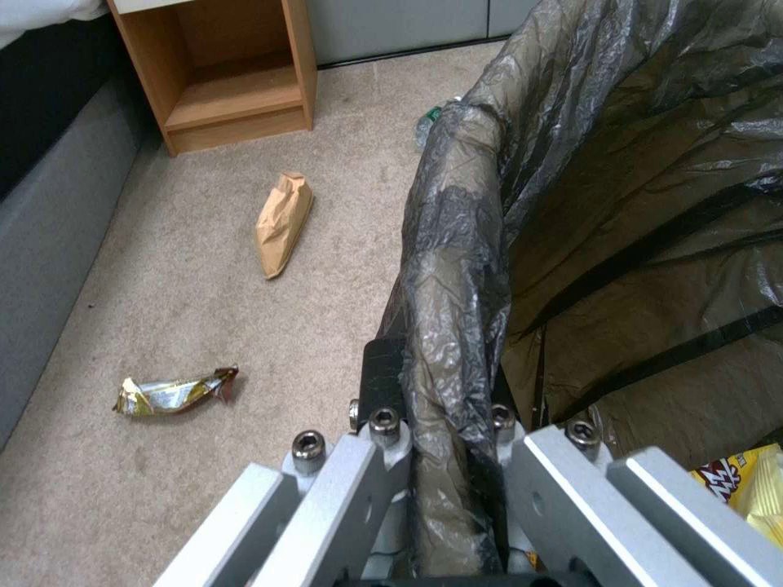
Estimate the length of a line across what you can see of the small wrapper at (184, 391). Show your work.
Real size: about 16.3 cm
Edges: (117, 399), (230, 386)
Size in pixels = sqrt((230 - 117)^2 + (399 - 386)^2) = 114 px
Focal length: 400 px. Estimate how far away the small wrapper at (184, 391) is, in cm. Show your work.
Distance from the camera = focal length * real size / size in pixels = 400 * 16.3 / 114 = 57.2 cm
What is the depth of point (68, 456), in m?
0.58
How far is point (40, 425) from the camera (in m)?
0.62
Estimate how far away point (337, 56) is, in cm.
124.2
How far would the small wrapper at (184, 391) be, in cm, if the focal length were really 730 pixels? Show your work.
Distance from the camera = focal length * real size / size in pixels = 730 * 16.3 / 114 = 104.4 cm
